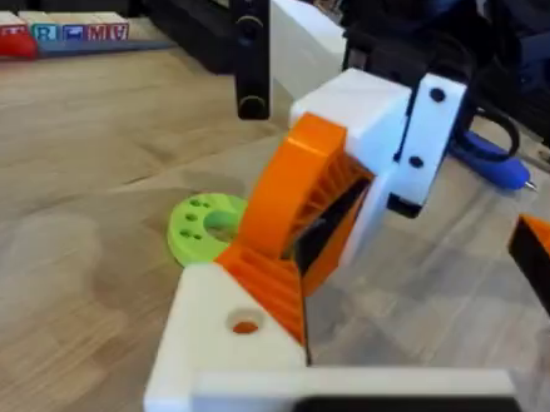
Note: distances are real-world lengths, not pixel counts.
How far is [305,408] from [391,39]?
0.182m

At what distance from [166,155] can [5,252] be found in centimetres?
17.6

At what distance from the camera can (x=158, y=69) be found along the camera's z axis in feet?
1.958

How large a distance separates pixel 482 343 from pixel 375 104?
295mm

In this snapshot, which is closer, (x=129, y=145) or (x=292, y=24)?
(x=292, y=24)

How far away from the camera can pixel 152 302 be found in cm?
32.4

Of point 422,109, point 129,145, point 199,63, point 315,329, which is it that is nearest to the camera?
point 422,109

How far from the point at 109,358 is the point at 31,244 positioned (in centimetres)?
10.7

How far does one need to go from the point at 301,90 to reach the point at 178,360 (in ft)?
0.744

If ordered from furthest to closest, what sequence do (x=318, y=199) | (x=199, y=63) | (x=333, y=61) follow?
(x=199, y=63) > (x=333, y=61) > (x=318, y=199)

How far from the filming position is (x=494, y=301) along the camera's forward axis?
0.440 meters

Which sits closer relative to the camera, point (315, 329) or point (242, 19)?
point (242, 19)

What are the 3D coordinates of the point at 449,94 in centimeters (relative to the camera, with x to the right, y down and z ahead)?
(7.7, -4.9, 19.6)

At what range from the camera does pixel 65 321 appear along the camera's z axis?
0.968 feet

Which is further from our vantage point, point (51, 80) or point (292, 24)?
point (51, 80)

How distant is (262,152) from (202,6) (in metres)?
0.270

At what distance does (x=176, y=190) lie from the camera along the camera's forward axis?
1.386 ft

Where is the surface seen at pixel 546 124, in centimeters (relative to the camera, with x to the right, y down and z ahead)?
(101.7, -30.5, 164.3)

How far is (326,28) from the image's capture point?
0.271 metres

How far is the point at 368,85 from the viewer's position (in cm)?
20.1

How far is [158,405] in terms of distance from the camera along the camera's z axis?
94 millimetres

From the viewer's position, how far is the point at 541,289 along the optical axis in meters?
0.143

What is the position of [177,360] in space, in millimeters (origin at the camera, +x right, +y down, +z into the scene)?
(-21, 34, 102)
